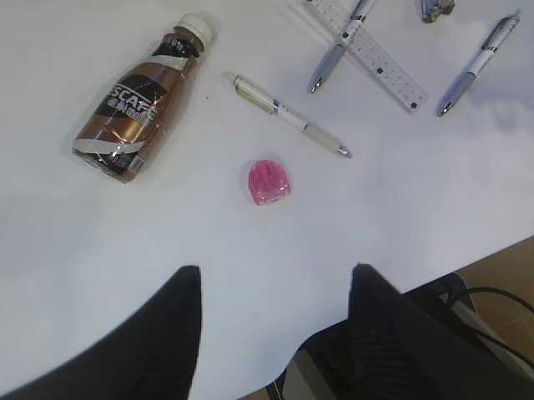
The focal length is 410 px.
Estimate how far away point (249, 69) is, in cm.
41.6
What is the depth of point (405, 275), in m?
0.40
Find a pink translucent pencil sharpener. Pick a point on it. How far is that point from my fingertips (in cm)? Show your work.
Where the fingertips would meet: at (275, 294), depth ≈ 12.0 cm
Pink translucent pencil sharpener: at (271, 180), depth ≈ 38.8 cm
Ahead = object depth − fingertip depth = 38.8 − 12.0 = 26.8 cm
Right of the fingertips ≈ 0.1 cm
Down from the fingertips ≈ -3.7 cm
Straight-line distance = √(ahead² + right² + down²) = √(26.8² + 0.1² + (-3.7)²) = 27.1 cm
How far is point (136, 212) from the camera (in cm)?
39.3
